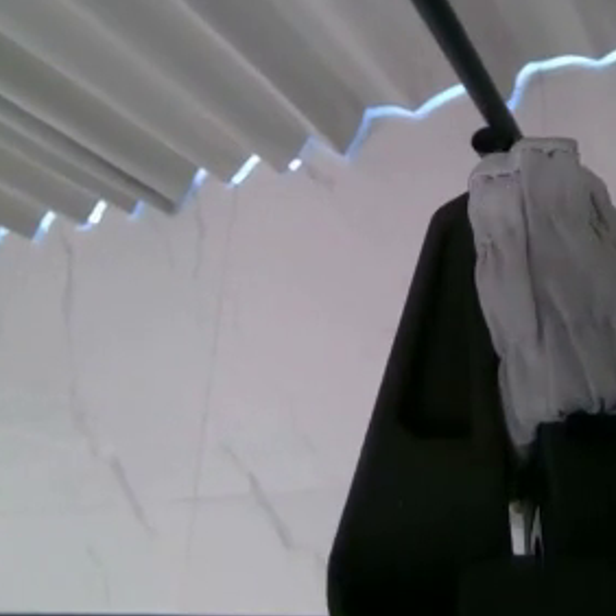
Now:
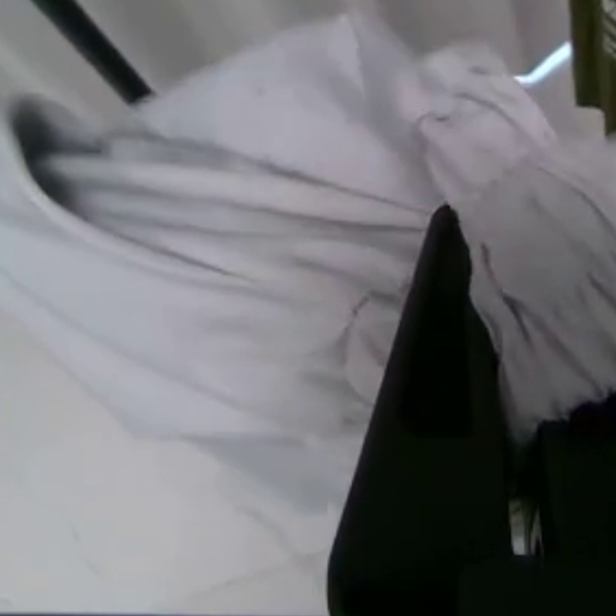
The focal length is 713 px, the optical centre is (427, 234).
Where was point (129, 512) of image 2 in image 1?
[341, 397]
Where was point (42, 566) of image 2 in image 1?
[262, 428]
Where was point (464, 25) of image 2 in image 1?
out of view
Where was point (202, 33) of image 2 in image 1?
out of view
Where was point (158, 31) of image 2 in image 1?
out of view
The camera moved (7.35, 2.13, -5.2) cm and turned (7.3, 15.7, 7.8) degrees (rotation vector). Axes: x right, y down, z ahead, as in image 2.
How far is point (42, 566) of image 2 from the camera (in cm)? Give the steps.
Same point in image 1: (262, 428)
Lens distortion: too large to triangulate
Depth ~ 129.7 cm
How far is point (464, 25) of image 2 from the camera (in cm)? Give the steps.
Same point in image 1: out of view, so can't triangulate
Depth ~ 138.8 cm
